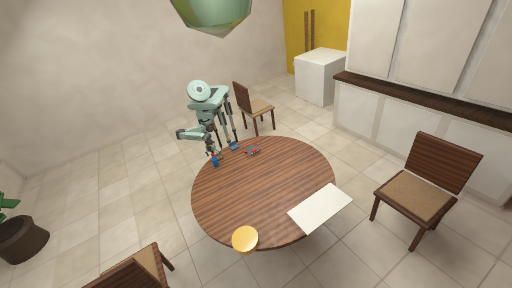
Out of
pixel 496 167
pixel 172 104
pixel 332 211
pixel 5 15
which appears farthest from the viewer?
pixel 172 104

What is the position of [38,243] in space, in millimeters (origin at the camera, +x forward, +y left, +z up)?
(2638, 2661, -1217)

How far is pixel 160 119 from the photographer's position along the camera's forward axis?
466.3 cm

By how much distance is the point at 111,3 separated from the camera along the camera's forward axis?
341.9 cm

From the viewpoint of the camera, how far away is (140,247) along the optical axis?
2.469 m

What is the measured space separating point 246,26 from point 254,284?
187.16 inches

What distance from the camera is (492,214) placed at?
2.143 m

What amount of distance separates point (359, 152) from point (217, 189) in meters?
2.176

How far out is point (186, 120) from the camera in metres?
4.681

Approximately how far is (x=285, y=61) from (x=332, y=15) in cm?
184.1

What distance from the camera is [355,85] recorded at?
9.660 ft

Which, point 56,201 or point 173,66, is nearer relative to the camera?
point 56,201

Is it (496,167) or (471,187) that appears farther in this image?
(471,187)

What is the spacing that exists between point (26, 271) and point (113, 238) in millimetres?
950

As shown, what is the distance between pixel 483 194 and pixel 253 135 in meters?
2.972

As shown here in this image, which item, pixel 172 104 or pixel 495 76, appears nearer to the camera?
pixel 495 76

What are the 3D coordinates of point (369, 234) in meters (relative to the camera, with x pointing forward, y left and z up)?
(2.179, -1.147, -0.914)

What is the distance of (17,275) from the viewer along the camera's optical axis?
243.8cm

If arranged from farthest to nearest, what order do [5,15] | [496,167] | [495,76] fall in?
[5,15], [496,167], [495,76]

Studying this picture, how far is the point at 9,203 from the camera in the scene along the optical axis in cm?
252.1

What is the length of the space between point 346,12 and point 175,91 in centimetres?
357.4

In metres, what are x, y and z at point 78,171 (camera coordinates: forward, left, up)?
(3.829, 3.152, -0.488)

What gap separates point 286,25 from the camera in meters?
5.137
